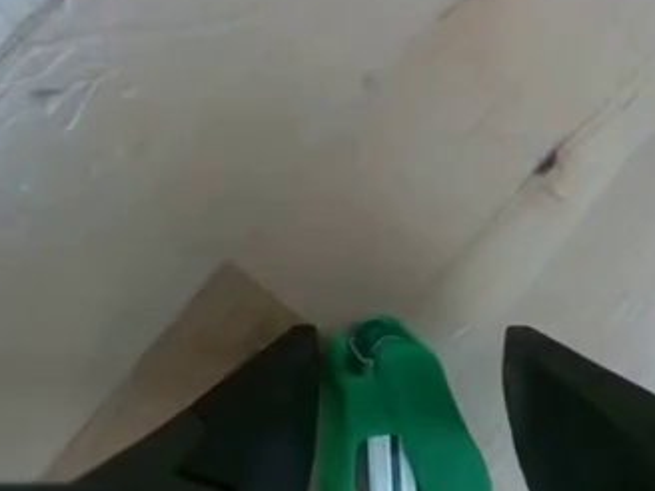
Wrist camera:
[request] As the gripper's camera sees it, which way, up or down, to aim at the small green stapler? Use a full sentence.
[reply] For pointing at the small green stapler, the required shift in the wrist image is down.
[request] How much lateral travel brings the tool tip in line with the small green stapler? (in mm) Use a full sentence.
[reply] Seen from the wrist camera, the small green stapler is offset from the fingertips by 3 mm to the left.
